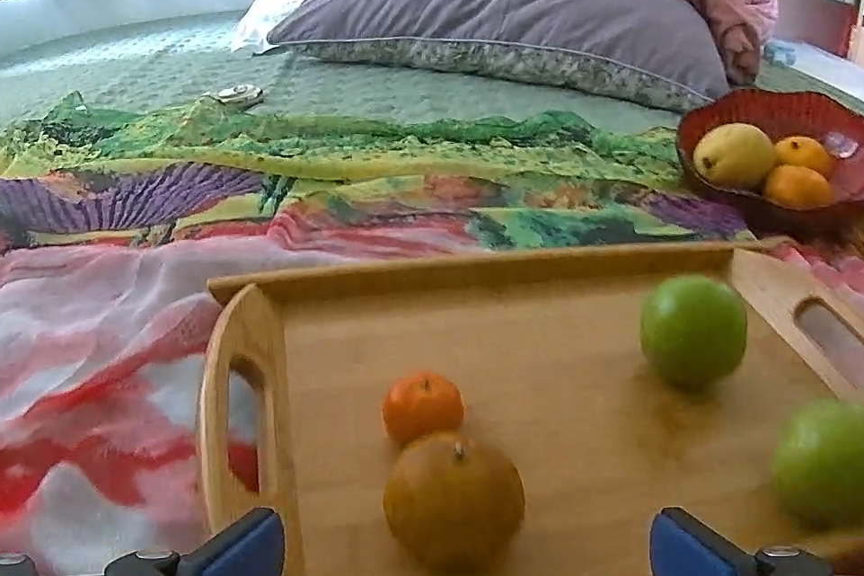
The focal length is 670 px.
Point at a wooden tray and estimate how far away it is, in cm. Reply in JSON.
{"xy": [537, 336], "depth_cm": 36.8}
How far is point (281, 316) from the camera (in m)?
0.365
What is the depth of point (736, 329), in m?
0.319
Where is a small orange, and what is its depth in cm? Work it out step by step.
Position in the image: (422, 401)
Endpoints: (383, 417), (460, 393)
Size in the image = √((460 - 383)² + (417 - 393)²) = 81 px
True size ≈ 3.5 cm
Distance from the camera = focal length · true size / size in the image = 670 · 3.5 / 81 = 29.0 cm
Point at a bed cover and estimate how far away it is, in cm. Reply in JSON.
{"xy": [127, 65], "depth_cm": 96.3}
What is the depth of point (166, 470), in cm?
27.3
